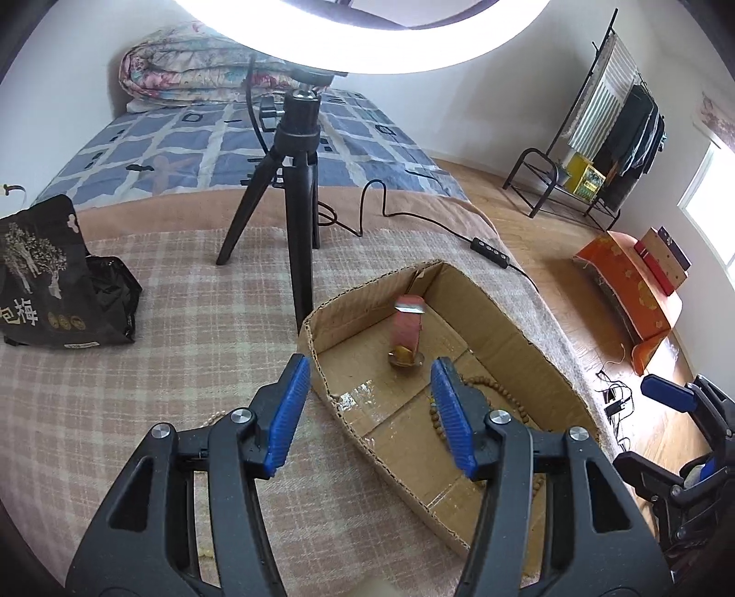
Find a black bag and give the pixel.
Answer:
(50, 284)

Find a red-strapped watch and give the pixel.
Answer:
(407, 331)

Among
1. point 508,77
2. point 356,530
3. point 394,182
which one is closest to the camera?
point 356,530

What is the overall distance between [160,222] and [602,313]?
5.644ft

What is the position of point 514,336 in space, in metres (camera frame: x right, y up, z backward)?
(0.141, -0.046, -0.247)

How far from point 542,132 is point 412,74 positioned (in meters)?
1.180

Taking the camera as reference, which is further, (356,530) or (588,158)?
(588,158)

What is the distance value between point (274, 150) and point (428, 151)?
1710 millimetres

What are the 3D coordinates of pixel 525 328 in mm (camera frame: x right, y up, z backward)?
(212, -53, -338)

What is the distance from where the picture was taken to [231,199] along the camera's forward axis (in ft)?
1.144

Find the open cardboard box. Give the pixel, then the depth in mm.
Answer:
(394, 463), 193 mm

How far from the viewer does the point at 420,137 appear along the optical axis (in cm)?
153.7

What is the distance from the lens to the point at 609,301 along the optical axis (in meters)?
1.199

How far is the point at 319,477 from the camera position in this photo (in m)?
0.174

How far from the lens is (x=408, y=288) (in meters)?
0.277

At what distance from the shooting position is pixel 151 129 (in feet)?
1.581

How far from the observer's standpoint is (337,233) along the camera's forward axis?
36.0cm

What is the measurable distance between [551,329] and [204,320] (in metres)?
0.442

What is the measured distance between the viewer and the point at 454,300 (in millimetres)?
286

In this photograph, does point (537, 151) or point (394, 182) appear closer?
point (394, 182)
